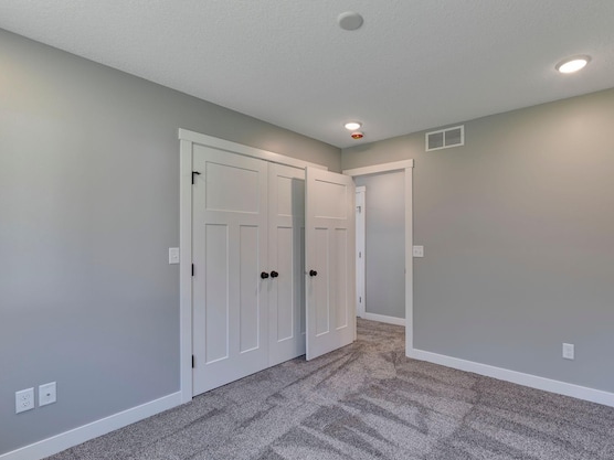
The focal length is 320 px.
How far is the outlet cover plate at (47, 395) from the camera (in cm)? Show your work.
Endpoints: (47, 383), (47, 405)
Physical size ≈ 13.0 cm
Size in pixels = 405 − 383 = 22 px
Depth = focal length × physical size / size in pixels = 320 × 13.0 / 22 = 189.1 cm
